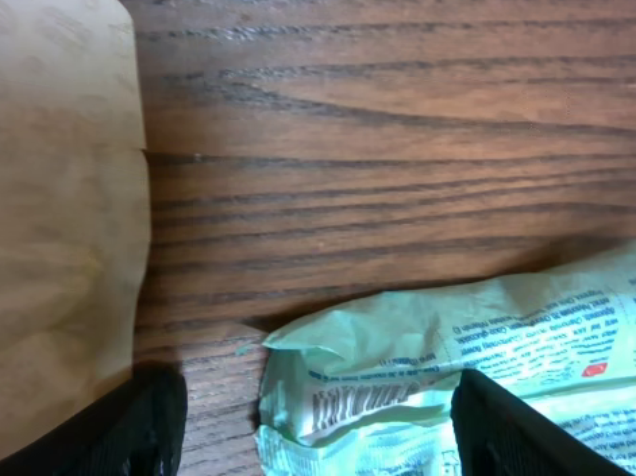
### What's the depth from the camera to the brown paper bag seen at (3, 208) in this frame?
Roughly 0.077 metres from the viewpoint.

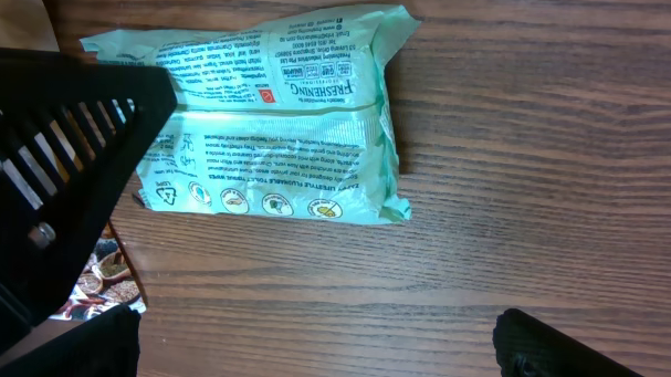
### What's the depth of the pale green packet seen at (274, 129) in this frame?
Roughly 0.124 metres from the viewpoint.

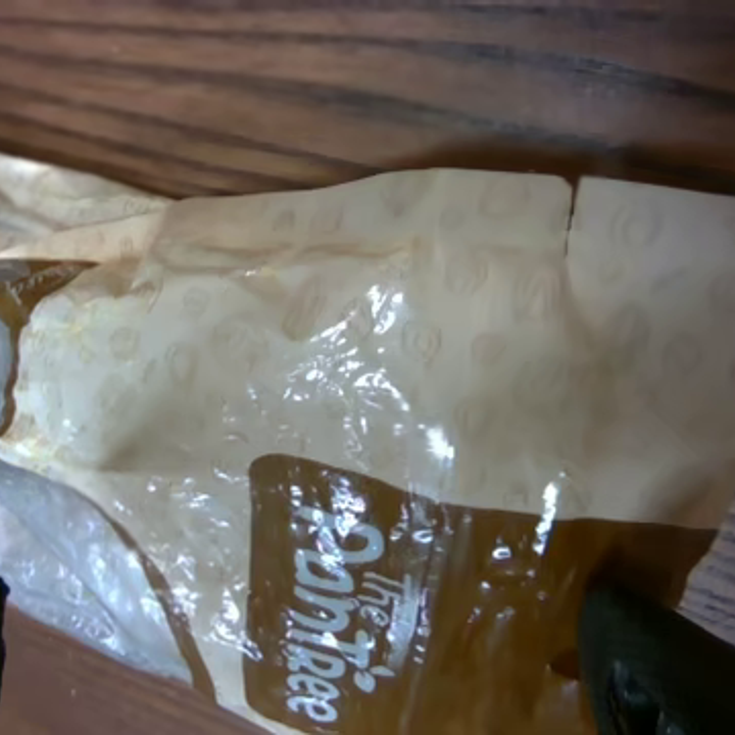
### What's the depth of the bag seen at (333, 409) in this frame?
Roughly 0.097 metres from the viewpoint.

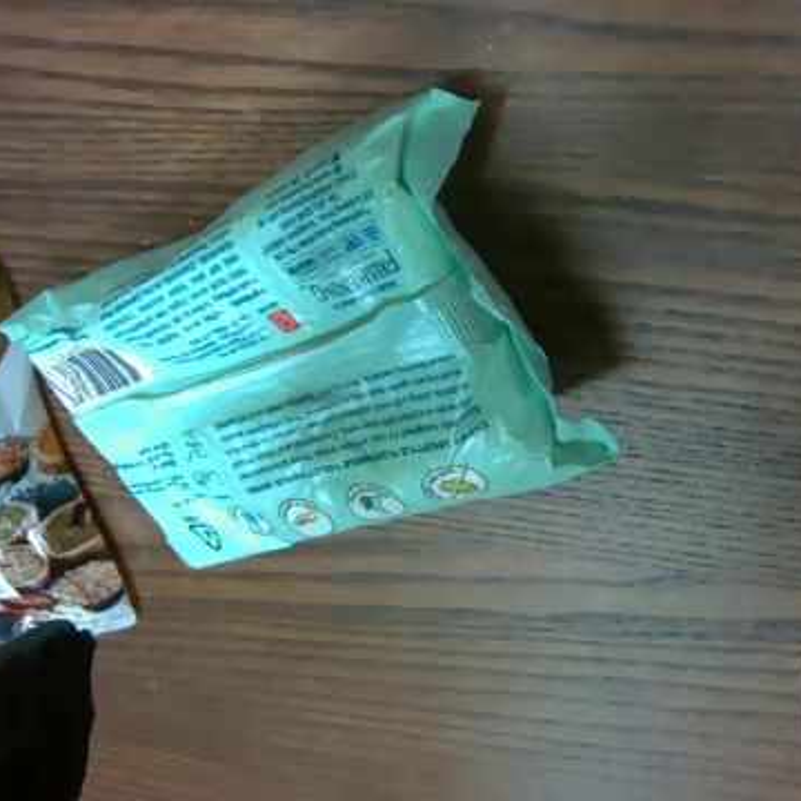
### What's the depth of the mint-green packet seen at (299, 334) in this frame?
Roughly 0.136 metres from the viewpoint.

